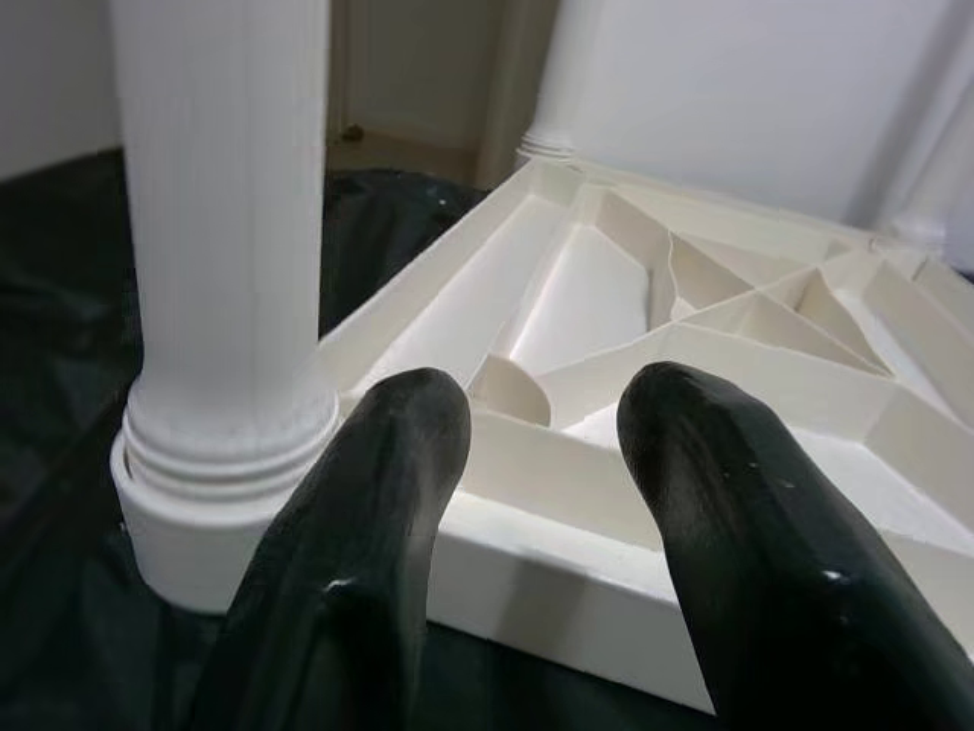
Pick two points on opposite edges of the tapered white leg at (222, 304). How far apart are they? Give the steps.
Physical span ≈ 3.4 cm
Opposite edges: (140, 305), (316, 304)
Span in pixels = √((316 - 140)² + (305 - 304)²) = 176 px
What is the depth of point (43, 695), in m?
0.111
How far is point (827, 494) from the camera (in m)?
0.064
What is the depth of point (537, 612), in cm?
13.6
